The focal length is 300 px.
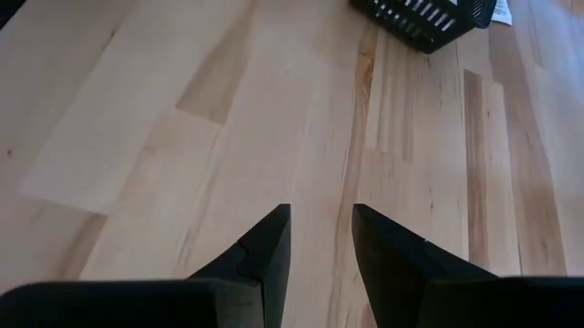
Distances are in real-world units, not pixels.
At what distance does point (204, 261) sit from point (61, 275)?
0.211 feet

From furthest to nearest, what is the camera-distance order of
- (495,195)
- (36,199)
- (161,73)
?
(495,195) > (161,73) > (36,199)

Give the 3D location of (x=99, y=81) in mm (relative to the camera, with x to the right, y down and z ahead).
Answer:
(-118, -49, 173)

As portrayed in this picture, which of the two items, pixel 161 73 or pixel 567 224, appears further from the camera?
pixel 567 224

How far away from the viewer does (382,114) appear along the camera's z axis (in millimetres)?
225

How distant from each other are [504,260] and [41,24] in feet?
1.109

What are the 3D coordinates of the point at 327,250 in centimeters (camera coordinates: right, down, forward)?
(1.7, 5.1, 17.6)

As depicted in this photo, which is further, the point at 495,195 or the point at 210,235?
the point at 495,195

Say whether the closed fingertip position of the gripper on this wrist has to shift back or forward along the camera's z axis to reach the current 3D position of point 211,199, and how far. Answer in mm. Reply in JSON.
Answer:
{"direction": "forward", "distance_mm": 58}

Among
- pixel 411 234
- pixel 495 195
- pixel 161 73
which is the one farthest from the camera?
pixel 495 195

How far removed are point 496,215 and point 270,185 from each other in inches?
6.84

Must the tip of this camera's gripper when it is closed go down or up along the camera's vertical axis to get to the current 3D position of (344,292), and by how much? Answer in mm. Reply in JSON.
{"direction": "down", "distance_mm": 56}

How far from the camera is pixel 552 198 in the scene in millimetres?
244

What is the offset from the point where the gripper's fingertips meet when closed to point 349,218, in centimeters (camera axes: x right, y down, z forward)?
(2.2, 1.6, 7.8)

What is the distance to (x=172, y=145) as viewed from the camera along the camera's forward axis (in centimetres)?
17.2

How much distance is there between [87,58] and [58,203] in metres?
0.088

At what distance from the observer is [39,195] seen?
145 mm

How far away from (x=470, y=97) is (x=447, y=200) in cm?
10.6

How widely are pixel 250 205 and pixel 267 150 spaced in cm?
3.7

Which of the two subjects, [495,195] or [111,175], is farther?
[495,195]

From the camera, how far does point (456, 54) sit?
27.5cm

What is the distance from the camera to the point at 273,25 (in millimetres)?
224

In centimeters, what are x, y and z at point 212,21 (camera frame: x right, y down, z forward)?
(-6.2, -10.2, 21.0)

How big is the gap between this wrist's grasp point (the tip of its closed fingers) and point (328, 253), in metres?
0.075

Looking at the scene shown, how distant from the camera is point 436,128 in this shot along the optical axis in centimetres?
23.5

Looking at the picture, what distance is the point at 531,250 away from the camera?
219 millimetres

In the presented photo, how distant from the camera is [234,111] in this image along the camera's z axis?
19.0 centimetres
